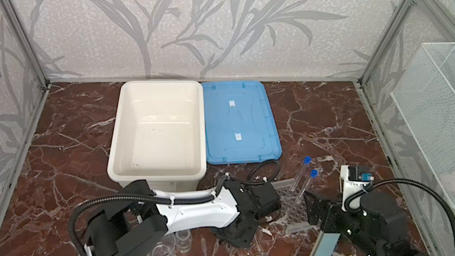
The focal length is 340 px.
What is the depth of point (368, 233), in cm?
58.1
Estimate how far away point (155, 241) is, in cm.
48.8
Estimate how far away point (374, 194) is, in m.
0.59
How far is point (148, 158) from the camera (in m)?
1.02
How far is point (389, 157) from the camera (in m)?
1.06
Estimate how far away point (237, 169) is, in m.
1.01
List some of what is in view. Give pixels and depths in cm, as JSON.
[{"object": "blue plastic bin lid", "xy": [248, 133], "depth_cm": 108.0}]
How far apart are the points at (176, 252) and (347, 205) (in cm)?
42.7
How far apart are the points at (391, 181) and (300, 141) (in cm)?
44.6
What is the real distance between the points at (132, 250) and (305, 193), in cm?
44.4
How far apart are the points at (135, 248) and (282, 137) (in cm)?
72.0
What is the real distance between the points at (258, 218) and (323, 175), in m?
0.38
